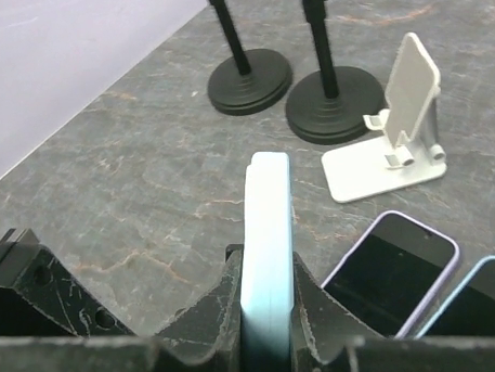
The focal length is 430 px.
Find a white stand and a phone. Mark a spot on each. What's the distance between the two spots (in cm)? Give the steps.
White stand: at (404, 157), depth ≈ 36.7 cm
Phone: at (388, 278), depth ≈ 34.3 cm
Difference across the image ≈ 10.2 cm
Depth difference = 36.7 - 34.3 = 2.4 cm
Distance = √(difference across the image² + depth difference²) = √(10.2² + 2.4²) = 10.5 cm
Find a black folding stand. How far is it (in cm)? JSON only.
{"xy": [327, 104], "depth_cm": 46.3}
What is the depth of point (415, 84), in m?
0.332
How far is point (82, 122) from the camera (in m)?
0.601
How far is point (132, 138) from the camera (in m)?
0.550
